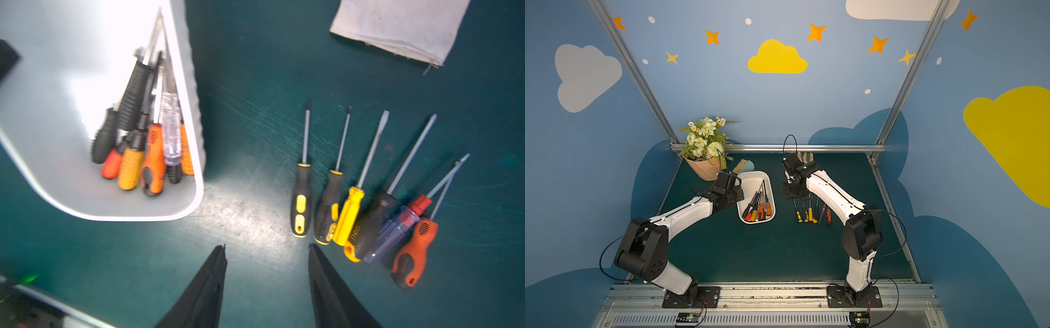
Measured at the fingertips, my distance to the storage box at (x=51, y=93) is 31.9 centimeters.
